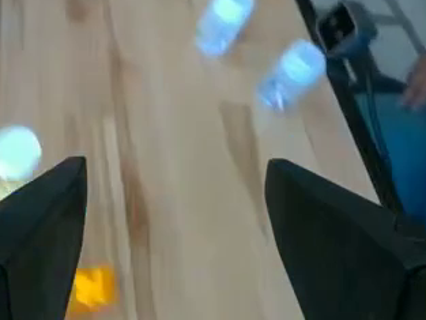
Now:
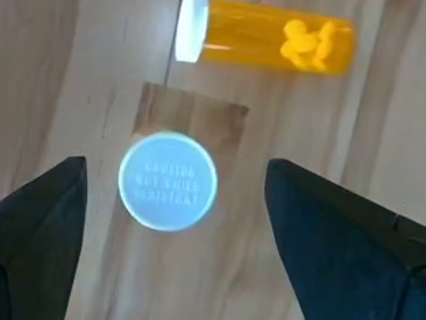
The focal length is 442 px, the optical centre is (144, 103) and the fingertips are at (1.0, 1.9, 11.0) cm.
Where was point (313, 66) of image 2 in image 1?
[97, 301]
